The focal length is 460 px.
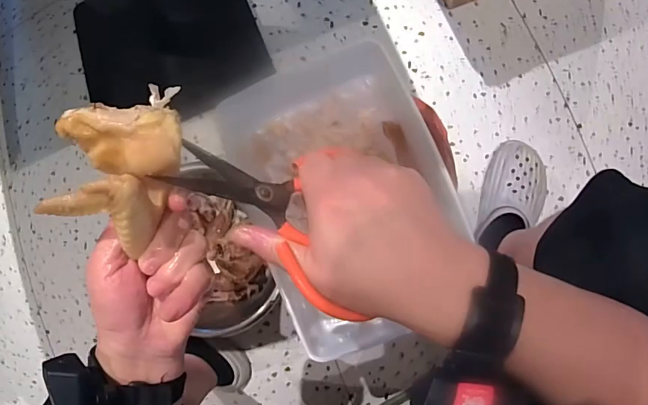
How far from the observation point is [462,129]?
2.624 ft

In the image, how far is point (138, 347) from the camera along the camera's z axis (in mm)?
293

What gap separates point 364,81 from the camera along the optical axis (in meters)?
0.55

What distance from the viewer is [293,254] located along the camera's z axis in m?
0.29

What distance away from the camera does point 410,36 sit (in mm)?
817

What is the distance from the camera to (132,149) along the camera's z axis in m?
0.25

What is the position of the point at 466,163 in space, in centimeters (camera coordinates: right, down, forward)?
(25.9, -6.5, 80.2)

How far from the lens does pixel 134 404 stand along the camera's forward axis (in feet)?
0.95

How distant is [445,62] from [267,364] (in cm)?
64.7

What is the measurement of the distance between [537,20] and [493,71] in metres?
0.15

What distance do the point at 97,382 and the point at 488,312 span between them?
254 mm

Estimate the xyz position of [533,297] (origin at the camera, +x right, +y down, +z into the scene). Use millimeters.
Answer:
(131, 61, 260)

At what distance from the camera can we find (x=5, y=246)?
861mm

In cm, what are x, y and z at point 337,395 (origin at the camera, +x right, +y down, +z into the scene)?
(3.4, 35.7, 79.4)

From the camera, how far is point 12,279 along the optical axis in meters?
0.85
